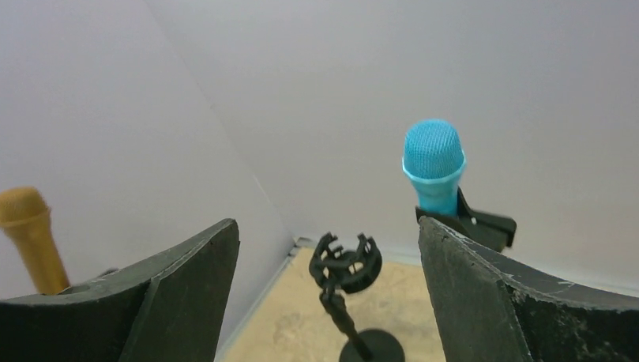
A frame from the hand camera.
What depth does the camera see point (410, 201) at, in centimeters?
About 61.1cm
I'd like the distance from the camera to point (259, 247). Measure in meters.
About 0.845m
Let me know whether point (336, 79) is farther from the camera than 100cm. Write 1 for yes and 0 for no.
0
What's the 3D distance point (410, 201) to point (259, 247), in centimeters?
About 40.9cm
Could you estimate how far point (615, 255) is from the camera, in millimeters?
About 463mm
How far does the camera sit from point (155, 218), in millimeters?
About 652mm
